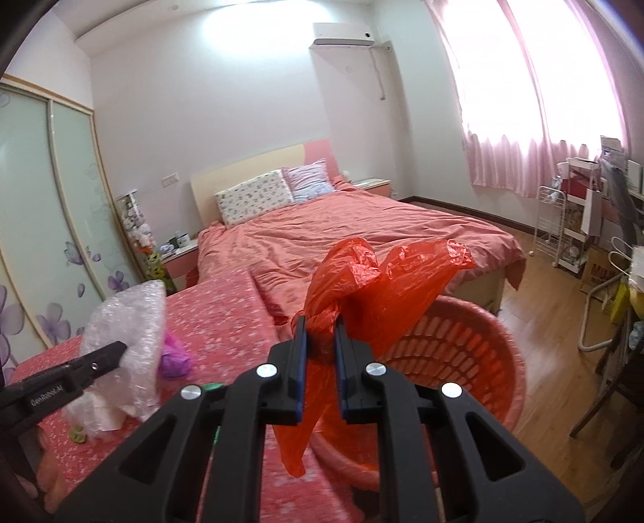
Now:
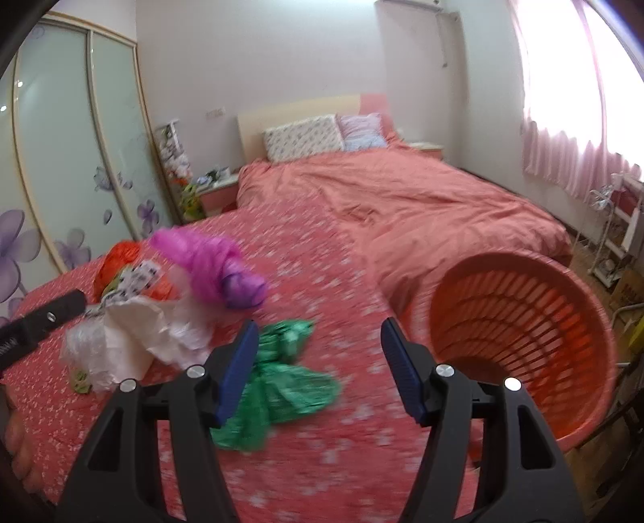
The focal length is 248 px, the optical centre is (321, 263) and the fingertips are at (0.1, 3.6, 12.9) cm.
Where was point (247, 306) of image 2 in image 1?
[178, 376]
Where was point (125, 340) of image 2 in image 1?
[104, 401]
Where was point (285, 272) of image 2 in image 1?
[211, 347]
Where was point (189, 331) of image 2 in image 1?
[143, 394]
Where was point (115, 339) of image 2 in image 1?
[98, 401]
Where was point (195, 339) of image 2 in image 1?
[149, 399]
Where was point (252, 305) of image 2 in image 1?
[180, 375]
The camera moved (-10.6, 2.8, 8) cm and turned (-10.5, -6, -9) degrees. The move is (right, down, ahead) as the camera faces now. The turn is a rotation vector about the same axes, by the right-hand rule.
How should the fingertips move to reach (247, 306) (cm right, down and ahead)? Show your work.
Match in image 1: (178, 376)
Lens distortion: too large to triangulate
Estimated depth ≈ 21.7 cm
Right of the camera ≈ -6.7 cm
Down from the camera ≈ 3.9 cm
From the fingertips = (right, down, depth) - fingertips = (-6.7, 3.9, 21.7) - (0.1, 3.6, 12.9) = (-6.8, 0.3, 8.8) cm
Between the fingers? no
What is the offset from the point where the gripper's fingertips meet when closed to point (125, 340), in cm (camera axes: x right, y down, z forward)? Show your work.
Match in image 1: (104, 401)
Lens distortion: too large to triangulate
Estimated depth ≈ 16.7 cm
Right of the camera ≈ -18.1 cm
Down from the camera ≈ 7.1 cm
From the fingertips = (right, down, depth) - fingertips = (-18.1, 7.1, 16.7) - (0.1, 3.6, 12.9) = (-18.2, 3.5, 3.8) cm
Between the fingers? no
